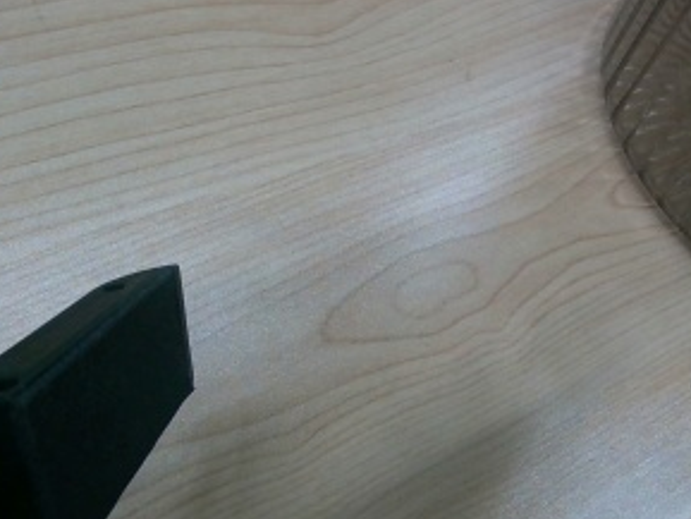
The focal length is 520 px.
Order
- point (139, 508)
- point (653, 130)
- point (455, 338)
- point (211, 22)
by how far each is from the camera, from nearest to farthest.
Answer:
point (139, 508) < point (455, 338) < point (653, 130) < point (211, 22)

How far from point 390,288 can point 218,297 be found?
0.042 meters

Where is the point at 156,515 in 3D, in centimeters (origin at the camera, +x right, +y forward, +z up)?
(-3.7, 10.5, -5.1)

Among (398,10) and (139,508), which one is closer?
(139,508)

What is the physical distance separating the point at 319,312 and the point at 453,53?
104 mm

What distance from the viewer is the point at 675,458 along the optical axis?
117 mm

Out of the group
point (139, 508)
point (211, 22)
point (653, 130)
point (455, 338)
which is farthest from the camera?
point (211, 22)

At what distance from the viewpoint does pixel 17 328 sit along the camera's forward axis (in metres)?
0.120

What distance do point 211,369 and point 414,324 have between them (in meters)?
0.049

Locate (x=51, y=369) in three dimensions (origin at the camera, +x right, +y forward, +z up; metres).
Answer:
(-0.033, 0.061, -0.012)

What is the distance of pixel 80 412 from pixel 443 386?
80 millimetres

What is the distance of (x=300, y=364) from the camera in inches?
4.78

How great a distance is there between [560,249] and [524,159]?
0.105 ft

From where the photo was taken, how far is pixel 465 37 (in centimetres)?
17.9

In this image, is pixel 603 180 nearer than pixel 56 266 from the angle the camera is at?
No

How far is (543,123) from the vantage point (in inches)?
6.47

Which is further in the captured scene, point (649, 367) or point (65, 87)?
point (65, 87)

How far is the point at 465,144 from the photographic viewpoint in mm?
157

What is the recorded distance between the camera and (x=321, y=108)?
15.8 centimetres

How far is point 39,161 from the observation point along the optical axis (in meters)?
0.140

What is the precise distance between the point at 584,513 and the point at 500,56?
14.4 cm

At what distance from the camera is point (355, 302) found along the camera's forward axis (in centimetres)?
13.0

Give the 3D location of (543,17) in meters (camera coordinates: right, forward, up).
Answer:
(0.074, 0.189, 0.090)
